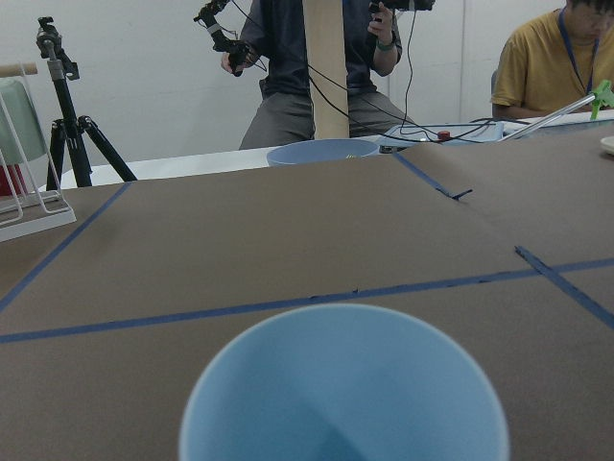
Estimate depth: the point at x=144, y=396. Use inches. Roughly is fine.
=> 9
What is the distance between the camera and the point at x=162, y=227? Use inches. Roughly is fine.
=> 19
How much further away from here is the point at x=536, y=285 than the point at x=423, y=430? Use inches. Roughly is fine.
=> 7
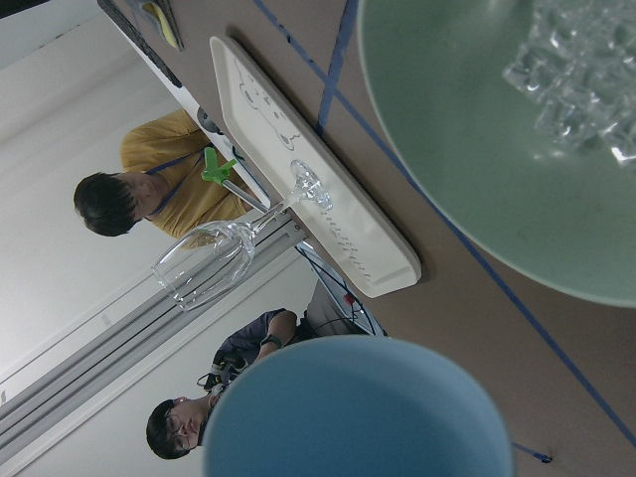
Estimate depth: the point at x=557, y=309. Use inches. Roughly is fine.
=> 11
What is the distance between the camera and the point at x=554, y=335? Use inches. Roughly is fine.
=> 12
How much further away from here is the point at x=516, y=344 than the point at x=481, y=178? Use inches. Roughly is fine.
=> 7
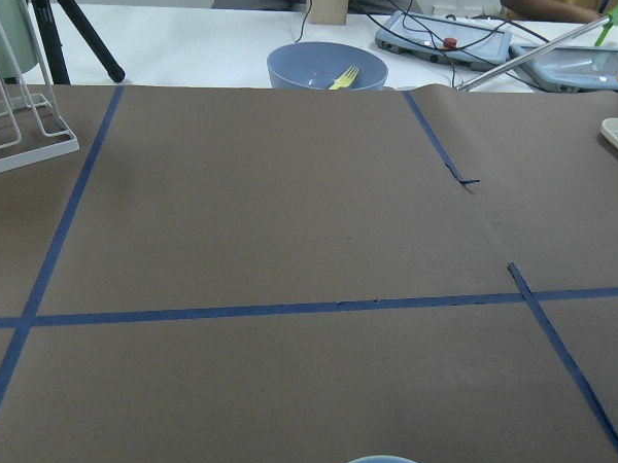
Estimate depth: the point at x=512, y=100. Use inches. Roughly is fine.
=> 28
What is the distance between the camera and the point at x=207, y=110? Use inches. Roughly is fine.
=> 24
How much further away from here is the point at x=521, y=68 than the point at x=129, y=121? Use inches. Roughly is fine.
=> 19
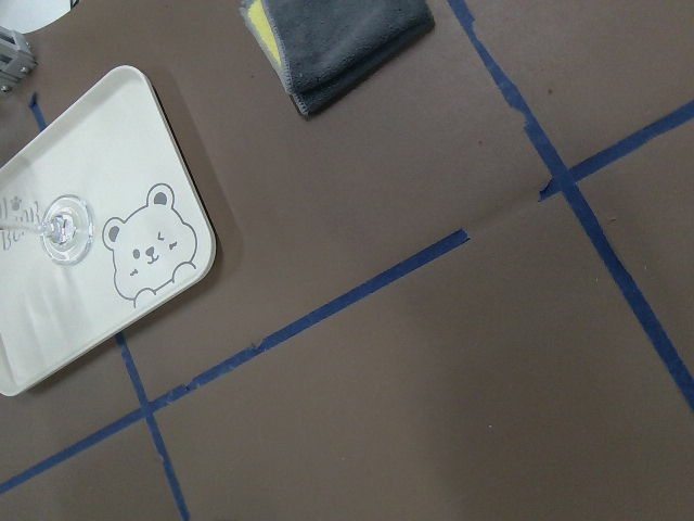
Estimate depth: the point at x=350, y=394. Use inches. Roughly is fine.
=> 15
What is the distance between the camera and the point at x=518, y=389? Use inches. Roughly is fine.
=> 13
